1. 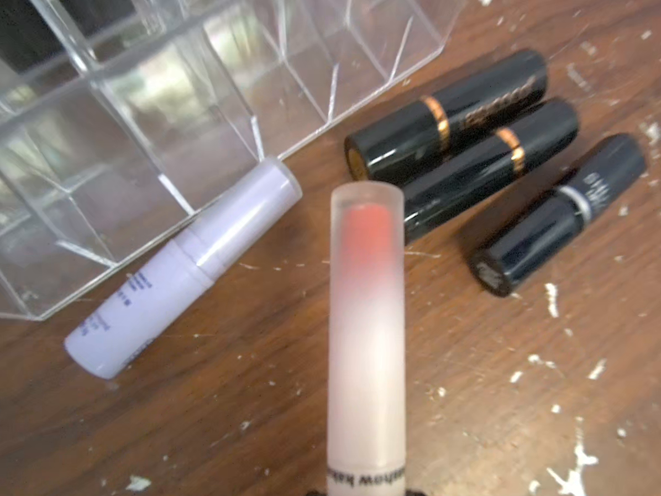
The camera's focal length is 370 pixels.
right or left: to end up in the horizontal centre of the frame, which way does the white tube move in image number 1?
Right
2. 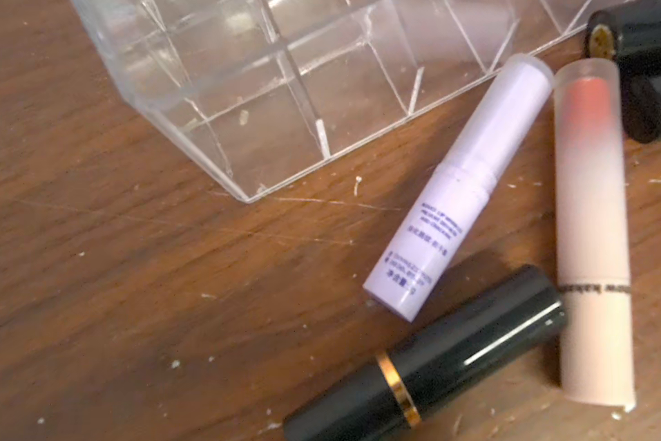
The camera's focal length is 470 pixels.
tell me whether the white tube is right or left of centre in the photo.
Right
